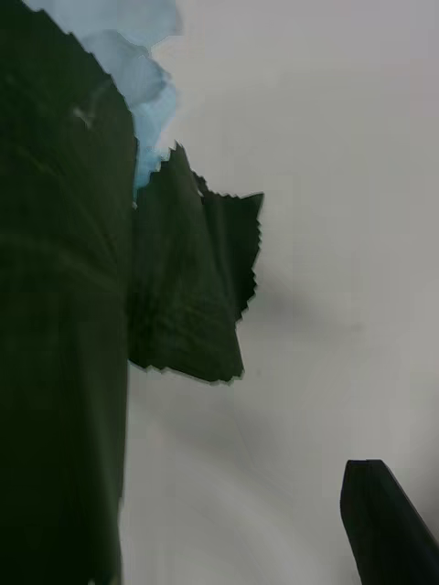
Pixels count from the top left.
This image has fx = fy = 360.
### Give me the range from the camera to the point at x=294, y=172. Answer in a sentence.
Relative to the camera, the point at x=294, y=172 sits at a depth of 6.5 inches.

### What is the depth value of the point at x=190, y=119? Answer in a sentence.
The point at x=190, y=119 appears at a camera distance of 7.1 inches.

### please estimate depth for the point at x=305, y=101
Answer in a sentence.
The depth of the point at x=305, y=101 is 6.4 inches.

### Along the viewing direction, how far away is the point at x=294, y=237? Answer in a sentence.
Along the camera's viewing axis, the point at x=294, y=237 is 6.4 inches out.

